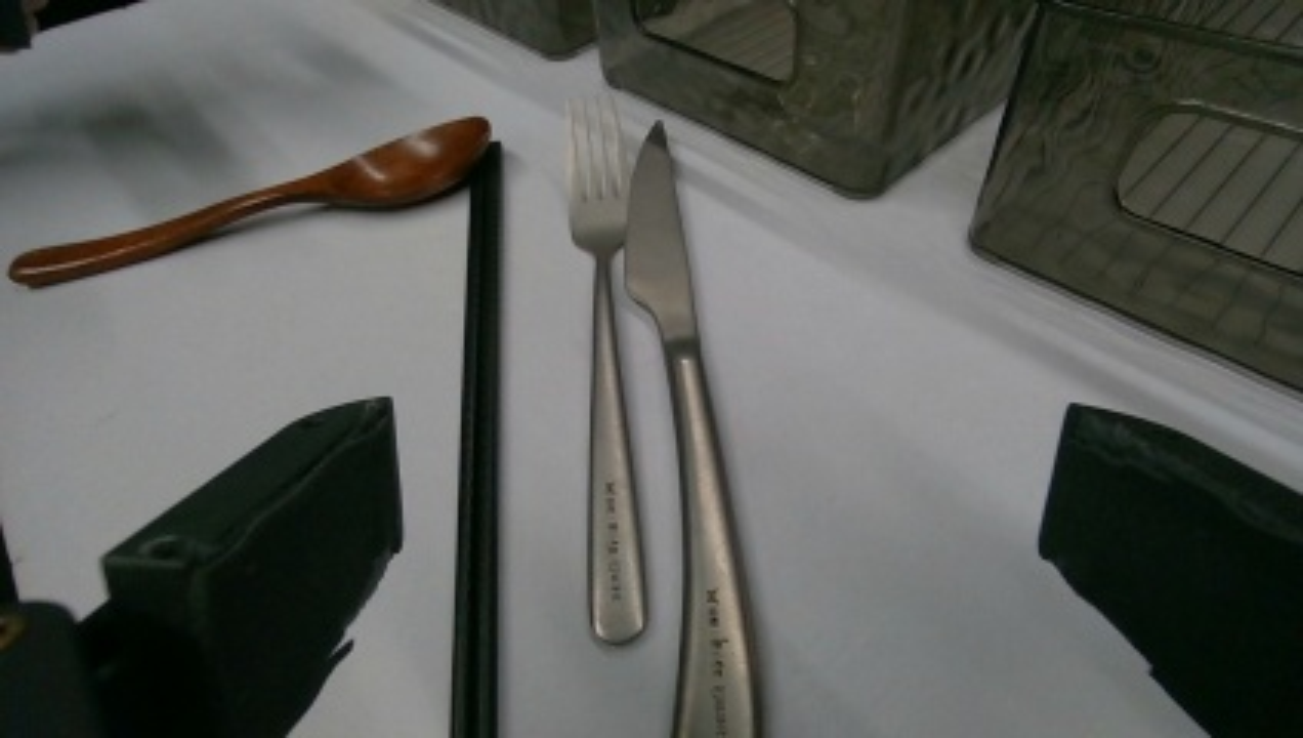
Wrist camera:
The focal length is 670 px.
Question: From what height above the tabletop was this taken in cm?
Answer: approx. 14.7 centimeters

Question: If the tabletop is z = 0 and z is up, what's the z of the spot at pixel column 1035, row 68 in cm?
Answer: approx. 5.7 centimeters

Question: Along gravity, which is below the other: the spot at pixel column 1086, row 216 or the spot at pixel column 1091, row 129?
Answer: the spot at pixel column 1086, row 216

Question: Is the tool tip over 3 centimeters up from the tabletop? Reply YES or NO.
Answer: YES

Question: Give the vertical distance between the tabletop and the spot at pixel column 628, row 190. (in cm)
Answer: approx. 0.0 centimeters

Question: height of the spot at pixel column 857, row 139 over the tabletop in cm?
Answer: approx. 2.1 centimeters

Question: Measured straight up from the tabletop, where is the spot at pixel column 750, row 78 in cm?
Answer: approx. 2.8 centimeters

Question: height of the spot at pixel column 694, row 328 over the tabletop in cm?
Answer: approx. 0.0 centimeters

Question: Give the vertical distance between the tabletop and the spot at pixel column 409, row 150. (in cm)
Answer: approx. 1.5 centimeters

